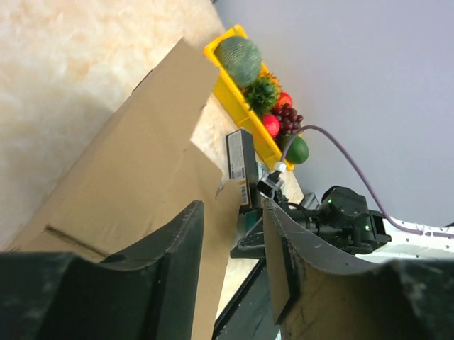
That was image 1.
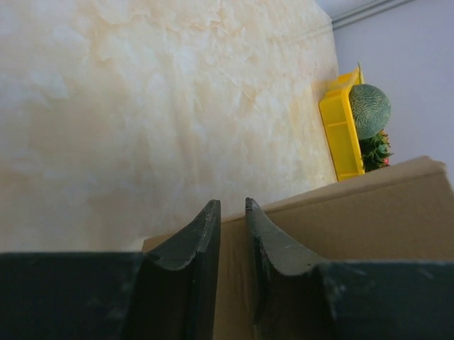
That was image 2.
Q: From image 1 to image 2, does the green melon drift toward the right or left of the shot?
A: Right.
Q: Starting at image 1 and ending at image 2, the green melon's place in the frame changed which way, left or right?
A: Right.
